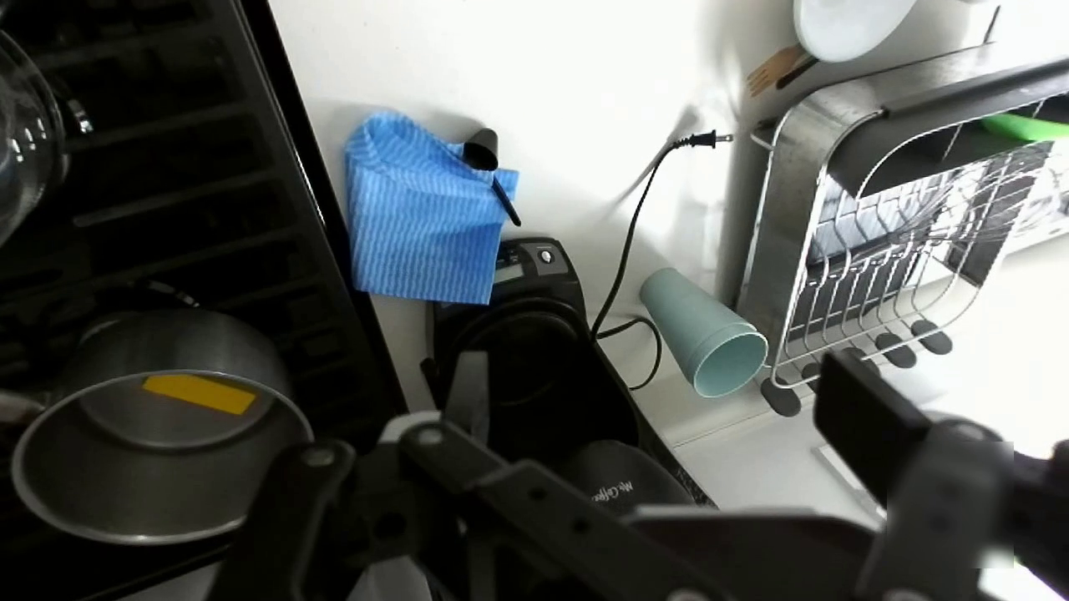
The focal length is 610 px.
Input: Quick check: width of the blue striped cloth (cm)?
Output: Maybe 14.4 centimetres.
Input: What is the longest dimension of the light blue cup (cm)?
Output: Approximately 15.8 centimetres.
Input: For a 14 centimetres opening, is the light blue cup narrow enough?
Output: Yes
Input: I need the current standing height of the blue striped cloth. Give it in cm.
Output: I'd say 4.8 centimetres.
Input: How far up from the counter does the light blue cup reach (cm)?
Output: It stands 14.5 centimetres high.
